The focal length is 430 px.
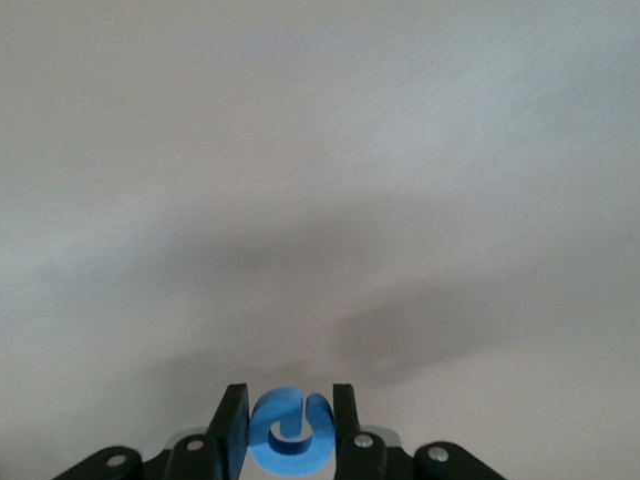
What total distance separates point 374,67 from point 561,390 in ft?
0.562

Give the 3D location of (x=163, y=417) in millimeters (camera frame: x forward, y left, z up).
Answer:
(218, 81, -92)

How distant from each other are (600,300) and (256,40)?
0.193 m

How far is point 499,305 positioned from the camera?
196 mm

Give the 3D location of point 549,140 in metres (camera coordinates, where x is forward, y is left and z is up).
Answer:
(0.185, -0.099, 0.043)

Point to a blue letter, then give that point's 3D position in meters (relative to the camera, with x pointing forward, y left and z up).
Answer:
[287,433], at (0.150, 0.012, -0.069)

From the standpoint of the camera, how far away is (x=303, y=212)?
19.8cm

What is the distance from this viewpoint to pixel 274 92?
0.629ft

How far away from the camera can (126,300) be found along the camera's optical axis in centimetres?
21.1

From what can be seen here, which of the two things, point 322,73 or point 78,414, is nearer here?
point 322,73

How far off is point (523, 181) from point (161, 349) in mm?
189

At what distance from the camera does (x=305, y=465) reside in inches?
5.87

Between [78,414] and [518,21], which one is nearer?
[518,21]

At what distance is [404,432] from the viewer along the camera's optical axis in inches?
8.19

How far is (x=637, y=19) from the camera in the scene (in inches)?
6.92

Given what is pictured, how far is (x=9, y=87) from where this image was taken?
0.201 m
